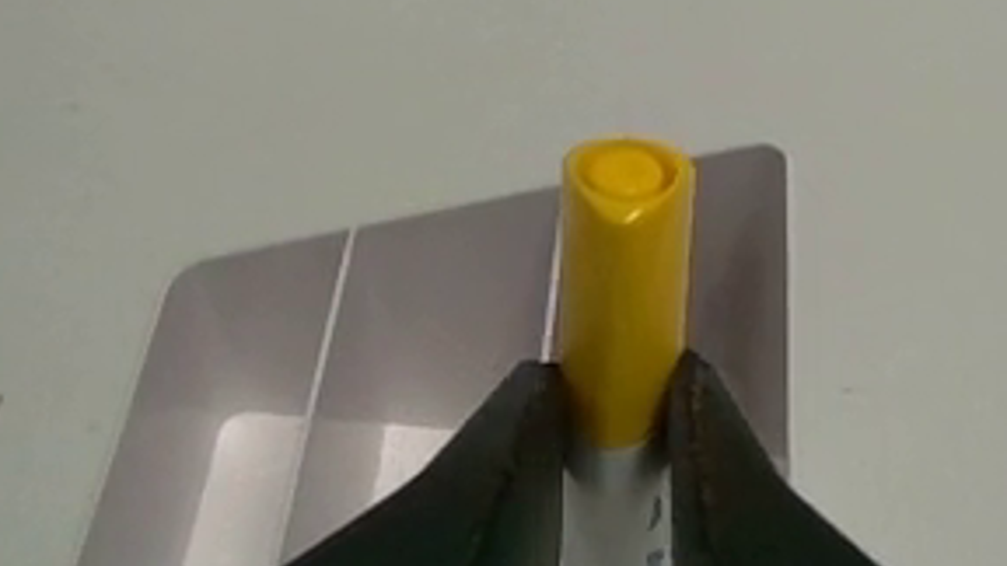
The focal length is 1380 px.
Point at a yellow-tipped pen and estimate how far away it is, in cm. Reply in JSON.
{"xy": [624, 225], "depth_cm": 12.8}
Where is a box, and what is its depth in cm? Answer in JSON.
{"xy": [256, 400], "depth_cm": 38.5}
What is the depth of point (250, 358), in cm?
36.8
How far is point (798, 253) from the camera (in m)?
0.448
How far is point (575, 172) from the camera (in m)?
0.131
